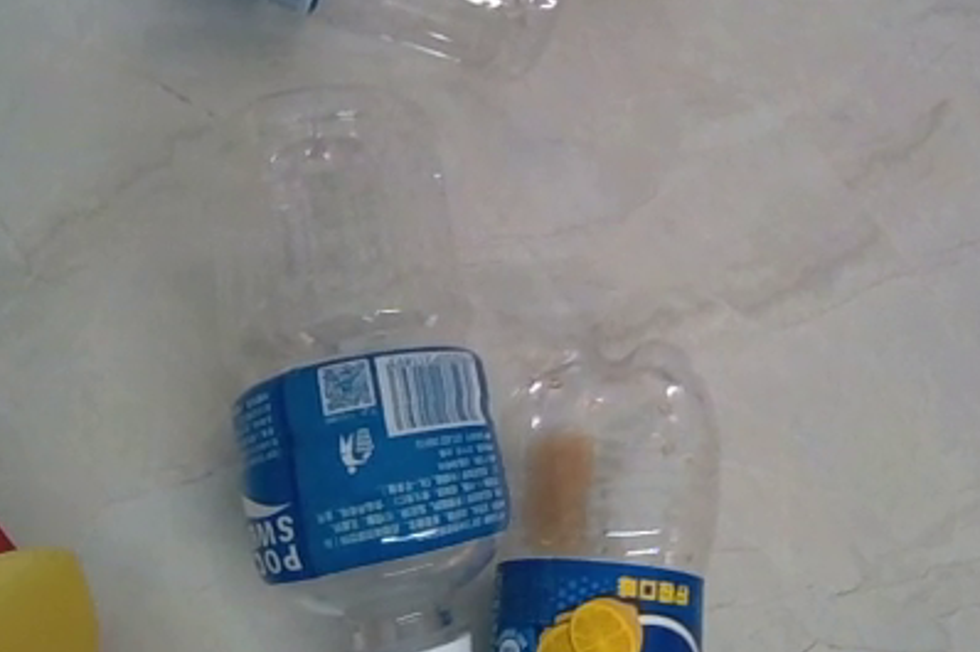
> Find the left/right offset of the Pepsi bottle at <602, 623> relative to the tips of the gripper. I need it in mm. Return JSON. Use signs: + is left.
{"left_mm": -8}
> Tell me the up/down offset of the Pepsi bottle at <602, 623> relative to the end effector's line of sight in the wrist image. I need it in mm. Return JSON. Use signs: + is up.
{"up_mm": -113}
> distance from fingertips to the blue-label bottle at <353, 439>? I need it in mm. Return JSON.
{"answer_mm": 135}
